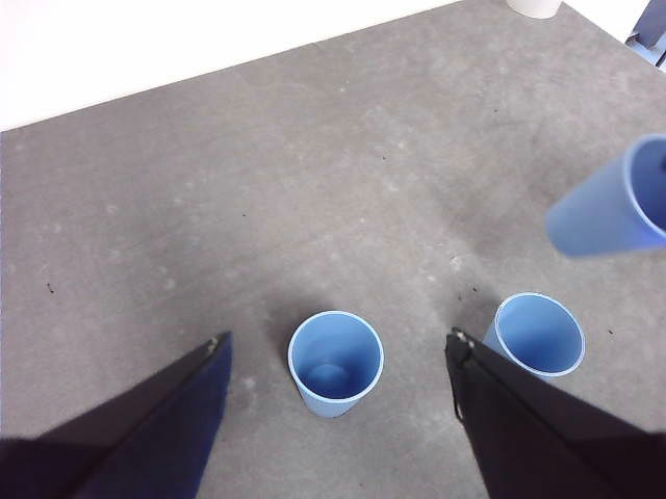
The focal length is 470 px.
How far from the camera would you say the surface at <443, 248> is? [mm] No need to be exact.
That's 618 millimeters.
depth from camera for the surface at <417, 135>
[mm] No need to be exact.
Somewhere near 733 millimeters.
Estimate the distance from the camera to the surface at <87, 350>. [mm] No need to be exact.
About 503 millimeters from the camera.
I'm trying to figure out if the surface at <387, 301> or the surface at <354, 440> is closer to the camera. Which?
Going with the surface at <354, 440>.
